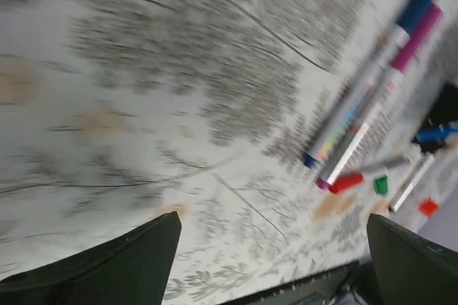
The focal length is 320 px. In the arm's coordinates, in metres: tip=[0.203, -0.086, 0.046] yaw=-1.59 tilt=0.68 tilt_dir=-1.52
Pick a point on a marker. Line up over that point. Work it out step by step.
Marker: pixel (393, 41)
Going straight down, the gripper lands at: (223, 169)
Gap right in the picture ≈ 0.119 m
Gap up in the picture ≈ 0.039 m
Picture right, in the arm's axes = (cos(yaw), sin(yaw)) = (cos(-1.59), sin(-1.59)) = (-0.019, -1.000)
Picture up, in the arm's axes = (-sin(yaw), cos(yaw)) = (1.000, -0.019)
Move = gap right × picture right + gap up × picture up = 0.119 × (-0.019, -1.000) + 0.039 × (1.000, -0.019) = (0.037, -0.120) m
New position = tip + move = (0.203, -0.086) + (0.037, -0.120) = (0.240, -0.206) m
Distance to move = √(0.037² + (-0.120)²) = 0.126 m
Already lined up (within 0.02 m)? 0.126 ≥ 0.02, so no
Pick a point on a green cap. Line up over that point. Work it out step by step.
Green cap: pixel (380, 185)
Going straight down, the gripper lands at: (223, 169)
Gap right in the picture ≈ 0.183 m
Gap up in the picture ≈ -0.141 m
Picture right, in the arm's axes = (cos(yaw), sin(yaw)) = (cos(-1.59), sin(-1.59)) = (-0.019, -1.000)
Picture up, in the arm's axes = (-sin(yaw), cos(yaw)) = (1.000, -0.019)
Move = gap right × picture right + gap up × picture up = 0.183 × (-0.019, -1.000) + (-0.141) × (1.000, -0.019) = (-0.144, -0.180) m
New position = tip + move = (0.203, -0.086) + (-0.144, -0.180) = (0.059, -0.266) m
Distance to move = √((-0.144)² + (-0.180)²) = 0.231 m
Already lined up (within 0.02 m)? 0.231 ≥ 0.02, so no
